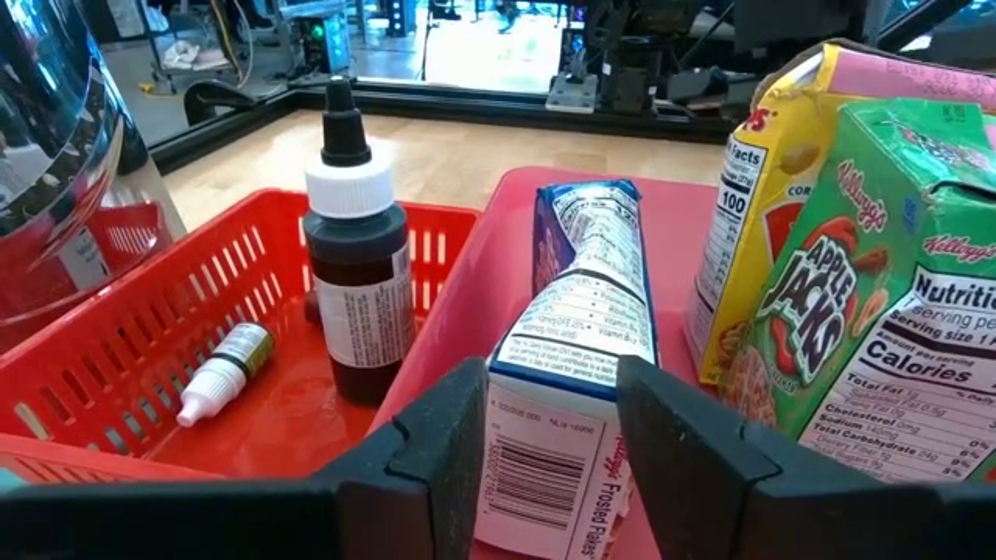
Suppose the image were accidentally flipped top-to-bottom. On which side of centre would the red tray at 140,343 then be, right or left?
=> Left
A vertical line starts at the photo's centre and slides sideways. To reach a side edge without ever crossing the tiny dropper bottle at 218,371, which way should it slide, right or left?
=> Right
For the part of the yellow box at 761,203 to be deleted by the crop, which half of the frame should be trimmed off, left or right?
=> Right
